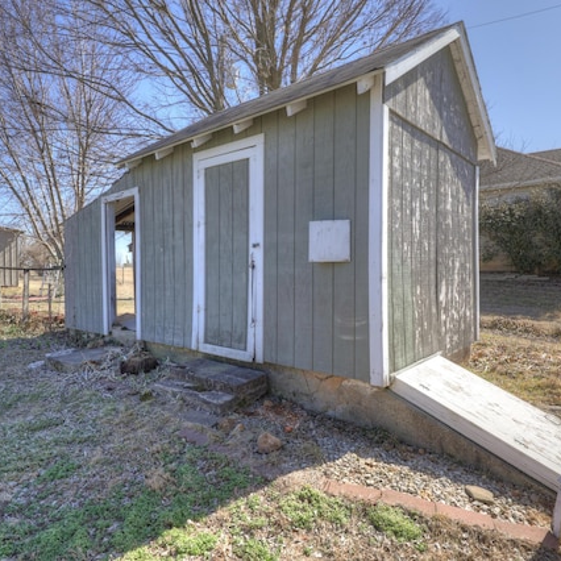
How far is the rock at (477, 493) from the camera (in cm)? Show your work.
Endpoints: (464, 489), (494, 499)
Real span ~ 19.6 cm
Span in pixels = sqrt((494 - 464)**2 + (499 - 489)**2) = 32 px
Focal length ~ 370 px
Depth = focal length * real span / span in pixels = 370 * 19.6 / 32 = 226.6 cm
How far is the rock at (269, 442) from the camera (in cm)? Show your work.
Endpoints: (256, 443), (283, 443)
Real span ~ 20.1 cm
Span in pixels = 283 - 256 = 27 px
Depth = focal length * real span / span in pixels = 370 * 20.1 / 27 = 275.4 cm
